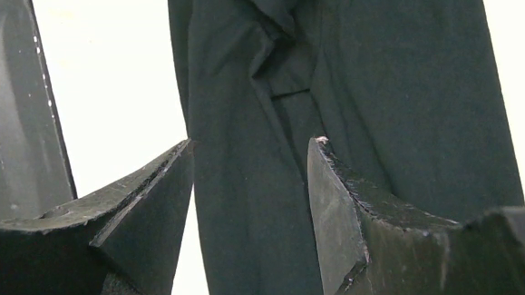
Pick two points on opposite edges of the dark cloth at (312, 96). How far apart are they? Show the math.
Actual size ≈ 24.7 cm
Edges: (185, 115), (496, 69)
Apparent size = √((496 − 185)² + (115 − 69)²) = 314 px
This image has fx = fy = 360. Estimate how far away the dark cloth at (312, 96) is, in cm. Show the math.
Distance = focal length × actual size ÷ apparent size = 360 × 24.7 ÷ 314 = 28.3 cm
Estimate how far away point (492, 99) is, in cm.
26.3
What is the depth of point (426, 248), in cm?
4.5
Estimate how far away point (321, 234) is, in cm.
11.3
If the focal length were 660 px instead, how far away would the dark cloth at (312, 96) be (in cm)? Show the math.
Distance = focal length × actual size ÷ apparent size = 660 × 24.7 ÷ 314 = 51.9 cm
